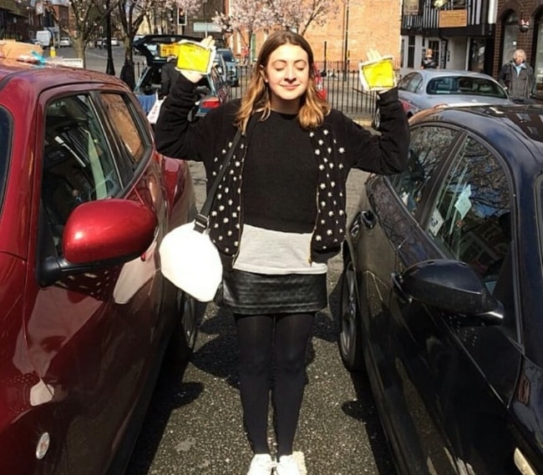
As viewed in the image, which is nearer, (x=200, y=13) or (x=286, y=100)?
(x=286, y=100)

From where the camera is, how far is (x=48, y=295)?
6.08ft

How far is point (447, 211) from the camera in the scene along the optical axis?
8.92 ft

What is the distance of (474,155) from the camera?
269 centimetres

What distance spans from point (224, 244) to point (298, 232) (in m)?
0.28

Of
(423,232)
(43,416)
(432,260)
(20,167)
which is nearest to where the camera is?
(43,416)

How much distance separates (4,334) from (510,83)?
14.9 metres

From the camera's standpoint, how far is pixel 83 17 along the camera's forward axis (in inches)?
512

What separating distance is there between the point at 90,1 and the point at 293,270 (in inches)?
445

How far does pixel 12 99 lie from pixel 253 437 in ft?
5.25

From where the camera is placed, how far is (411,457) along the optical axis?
89.8 inches

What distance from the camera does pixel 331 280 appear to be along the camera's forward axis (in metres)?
5.58

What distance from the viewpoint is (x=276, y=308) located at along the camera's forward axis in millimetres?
2654

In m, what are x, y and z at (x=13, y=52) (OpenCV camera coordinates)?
(-1.28, -0.92, 3.42)

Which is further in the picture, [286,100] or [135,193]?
[135,193]

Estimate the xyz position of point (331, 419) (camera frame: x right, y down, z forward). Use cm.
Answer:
(30, 91, 343)

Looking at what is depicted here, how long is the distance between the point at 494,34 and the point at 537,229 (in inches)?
881

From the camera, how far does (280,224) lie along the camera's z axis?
2.54m

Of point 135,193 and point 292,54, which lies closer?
point 292,54

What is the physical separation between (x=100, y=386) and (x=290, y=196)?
0.94 m

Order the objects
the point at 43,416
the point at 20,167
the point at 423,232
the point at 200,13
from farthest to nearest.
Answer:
the point at 200,13 → the point at 423,232 → the point at 20,167 → the point at 43,416

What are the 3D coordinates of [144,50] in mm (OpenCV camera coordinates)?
(-2715, -4014, 14773)

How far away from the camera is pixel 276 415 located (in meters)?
2.91
